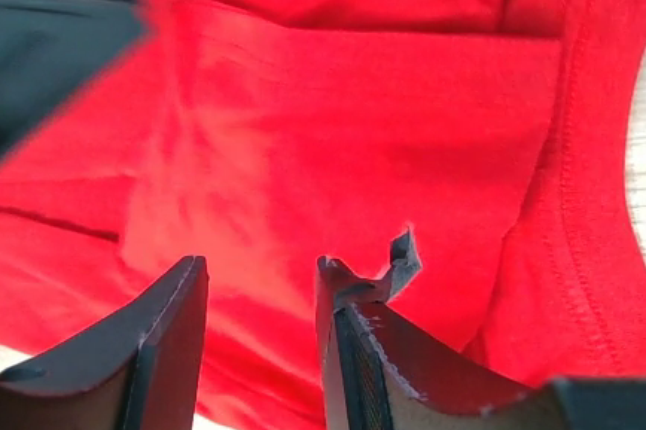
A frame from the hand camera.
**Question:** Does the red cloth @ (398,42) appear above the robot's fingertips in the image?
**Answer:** yes

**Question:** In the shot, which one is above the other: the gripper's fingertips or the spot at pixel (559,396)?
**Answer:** the gripper's fingertips

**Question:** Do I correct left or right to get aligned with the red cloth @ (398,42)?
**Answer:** right

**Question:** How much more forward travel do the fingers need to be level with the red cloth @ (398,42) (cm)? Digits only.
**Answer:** 8.0

